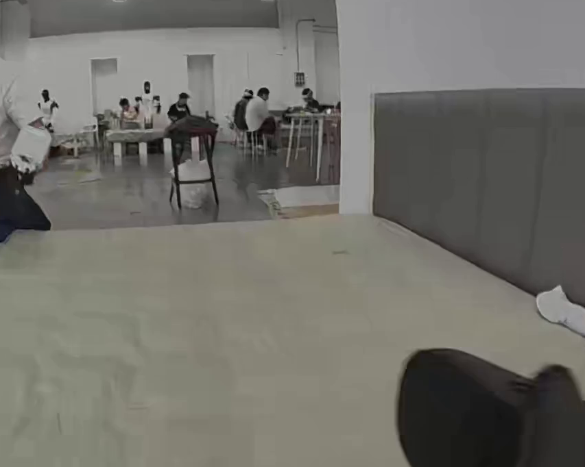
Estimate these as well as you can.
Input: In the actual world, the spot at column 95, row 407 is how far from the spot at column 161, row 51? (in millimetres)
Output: about 7860 millimetres
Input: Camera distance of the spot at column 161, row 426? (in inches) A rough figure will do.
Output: about 15 inches
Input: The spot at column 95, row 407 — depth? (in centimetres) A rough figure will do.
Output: about 39 centimetres
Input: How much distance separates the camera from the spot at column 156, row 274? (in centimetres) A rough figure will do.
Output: about 76 centimetres
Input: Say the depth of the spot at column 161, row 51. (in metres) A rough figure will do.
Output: about 6.85 metres
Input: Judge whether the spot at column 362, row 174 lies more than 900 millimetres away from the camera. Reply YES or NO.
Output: YES
